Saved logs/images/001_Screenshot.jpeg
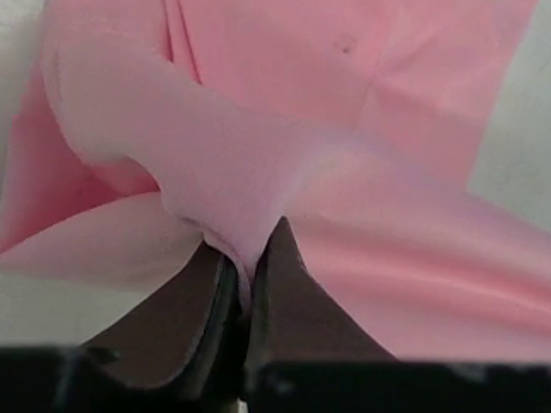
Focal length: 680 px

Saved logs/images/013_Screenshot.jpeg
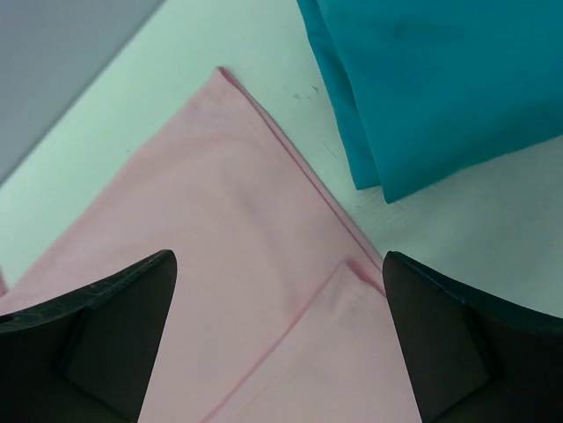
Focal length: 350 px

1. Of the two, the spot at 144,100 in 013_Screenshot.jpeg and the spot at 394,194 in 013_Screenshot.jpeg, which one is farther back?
the spot at 144,100 in 013_Screenshot.jpeg
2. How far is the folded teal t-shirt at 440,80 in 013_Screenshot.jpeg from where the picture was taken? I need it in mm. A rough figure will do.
200 millimetres
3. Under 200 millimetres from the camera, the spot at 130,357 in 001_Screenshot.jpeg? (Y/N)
Y
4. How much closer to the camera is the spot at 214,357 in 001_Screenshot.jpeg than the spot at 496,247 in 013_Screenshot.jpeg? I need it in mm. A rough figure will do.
148 millimetres
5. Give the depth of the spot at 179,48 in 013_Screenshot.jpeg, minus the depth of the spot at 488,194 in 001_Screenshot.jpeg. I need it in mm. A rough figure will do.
-61 millimetres
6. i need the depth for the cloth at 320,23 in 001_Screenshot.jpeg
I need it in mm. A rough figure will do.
301 millimetres
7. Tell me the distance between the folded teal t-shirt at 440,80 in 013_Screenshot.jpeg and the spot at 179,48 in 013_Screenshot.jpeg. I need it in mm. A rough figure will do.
239 millimetres
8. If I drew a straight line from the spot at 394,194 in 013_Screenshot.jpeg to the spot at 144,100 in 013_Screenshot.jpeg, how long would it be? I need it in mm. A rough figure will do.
255 millimetres
